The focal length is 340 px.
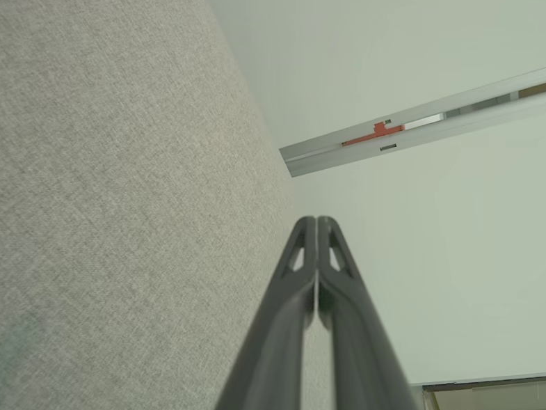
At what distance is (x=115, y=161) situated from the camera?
0.196 meters

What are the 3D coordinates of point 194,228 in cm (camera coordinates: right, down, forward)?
(-5.4, 1.7, 24.2)

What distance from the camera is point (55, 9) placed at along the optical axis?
0.184 m

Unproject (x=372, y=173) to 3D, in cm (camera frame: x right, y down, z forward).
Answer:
(22.7, -7.2, 75.8)

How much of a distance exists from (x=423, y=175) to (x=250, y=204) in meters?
0.545

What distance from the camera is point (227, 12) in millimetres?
645

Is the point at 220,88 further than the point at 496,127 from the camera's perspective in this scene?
No

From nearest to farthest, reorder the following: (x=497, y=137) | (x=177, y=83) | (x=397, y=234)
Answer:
1. (x=177, y=83)
2. (x=497, y=137)
3. (x=397, y=234)

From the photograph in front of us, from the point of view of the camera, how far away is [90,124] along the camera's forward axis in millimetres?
187

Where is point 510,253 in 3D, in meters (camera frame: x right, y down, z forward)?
(0.588, 0.121, 0.781)

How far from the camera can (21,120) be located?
15.6 centimetres

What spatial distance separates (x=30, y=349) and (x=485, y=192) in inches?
32.17

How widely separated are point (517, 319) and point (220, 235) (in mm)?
1004

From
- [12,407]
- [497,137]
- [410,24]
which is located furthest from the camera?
[497,137]

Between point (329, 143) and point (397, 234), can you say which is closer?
point (329, 143)

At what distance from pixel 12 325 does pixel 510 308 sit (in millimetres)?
1082

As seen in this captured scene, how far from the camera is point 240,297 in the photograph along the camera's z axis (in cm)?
27.3

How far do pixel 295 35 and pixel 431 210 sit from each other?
48.9 centimetres

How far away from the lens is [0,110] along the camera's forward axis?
0.149 metres

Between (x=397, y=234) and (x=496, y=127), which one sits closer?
(x=496, y=127)

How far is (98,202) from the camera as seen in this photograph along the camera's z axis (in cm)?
18.1

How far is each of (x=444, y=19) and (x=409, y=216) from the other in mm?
422

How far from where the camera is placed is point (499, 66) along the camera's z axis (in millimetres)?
586
